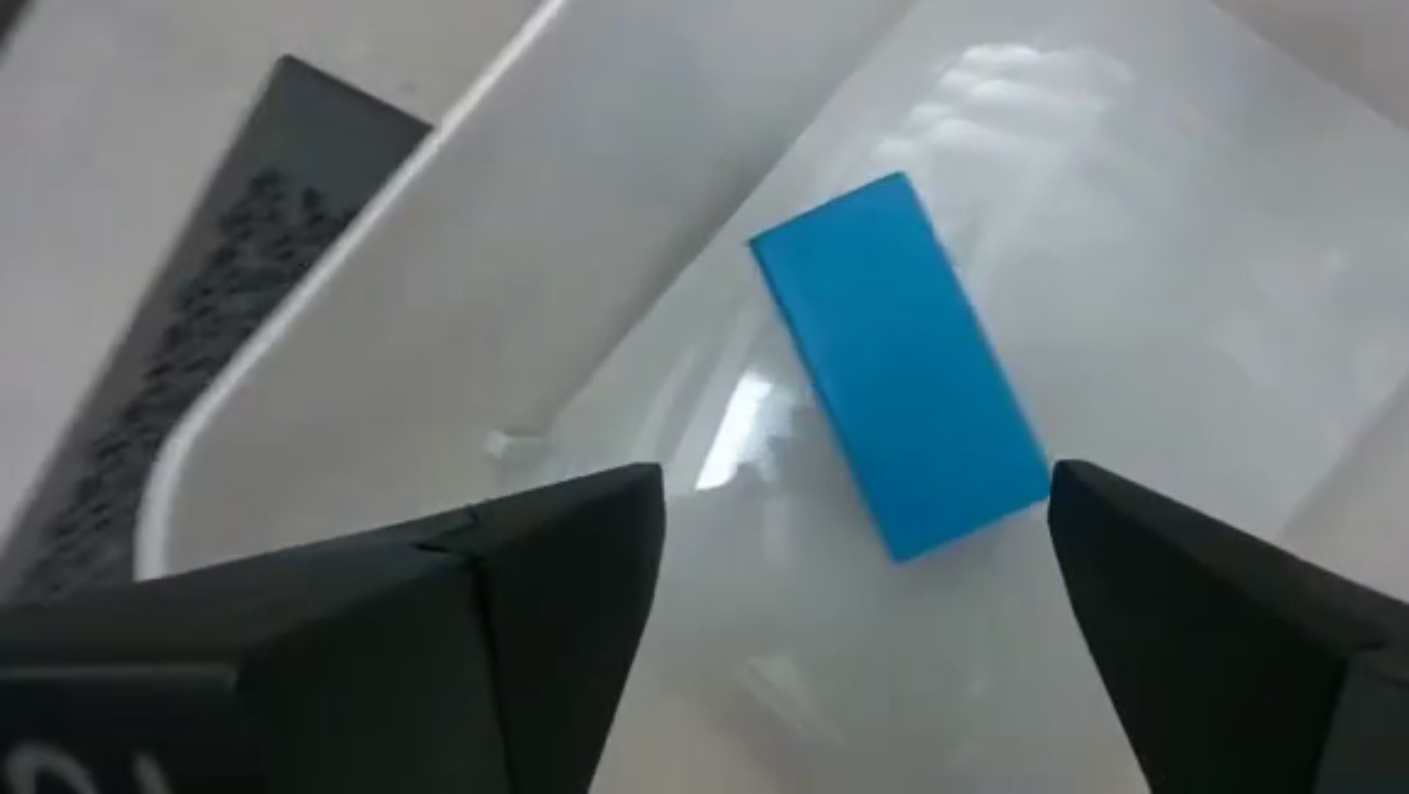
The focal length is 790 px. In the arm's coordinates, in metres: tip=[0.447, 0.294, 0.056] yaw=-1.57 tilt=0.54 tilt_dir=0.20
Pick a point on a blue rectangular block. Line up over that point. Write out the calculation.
Blue rectangular block: pixel (941, 450)
Going straight down, the gripper lands at: (860, 501)
Gap right in the picture ≈ 0.013 m
Gap up in the picture ≈ 0.008 m
Picture right, in the arm's axes = (cos(yaw), sin(yaw)) = (cos(-1.57), sin(-1.57)) = (0.001, -1.000)
Picture up, in the arm's axes = (-sin(yaw), cos(yaw)) = (1.000, 0.001)
Move = gap right · picture right + gap up · picture up = 0.013 · (0.001, -1.000) + 0.008 · (1.000, 0.001) = (0.008, -0.013) m
Goal = tip + move = (0.447, 0.294) + (0.008, -0.013) = (0.455, 0.281) m
Length of the move = √(0.008² + (-0.013)²) = 0.015 m
Lined up before moving (within 0.02 m)? 0.015 < 0.02, so yes
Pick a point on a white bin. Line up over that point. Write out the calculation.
White bin: pixel (626, 120)
Going straight down, the gripper lands at: (860, 501)
Gap right in the picture ≈ -0.033 m
Gap up in the picture ≈ 0.054 m
Picture right, in the arm's axes = (cos(yaw), sin(yaw)) = (cos(-1.57), sin(-1.57)) = (0.001, -1.000)
Picture up, in the arm's axes = (-sin(yaw), cos(yaw)) = (1.000, 0.001)
Move = gap right · picture right + gap up · picture up = -0.033 · (0.001, -1.000) + 0.054 · (1.000, 0.001) = (0.054, 0.033) m
Goal = tip + move = (0.447, 0.294) + (0.054, 0.033) = (0.501, 0.327) m
Length of the move = √(0.054² + 0.033²) = 0.063 m
Lined up before moving (within 0.02 m)? 0.063 ≥ 0.02, so no
